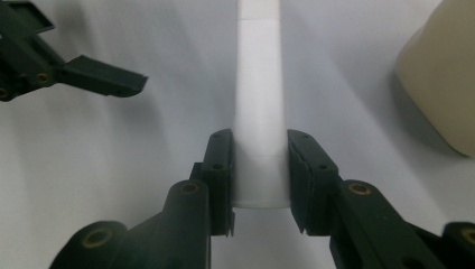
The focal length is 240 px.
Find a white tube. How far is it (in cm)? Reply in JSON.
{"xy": [261, 183], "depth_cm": 8.1}
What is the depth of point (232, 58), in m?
0.181
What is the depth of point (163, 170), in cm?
16.4
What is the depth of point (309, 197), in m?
0.071
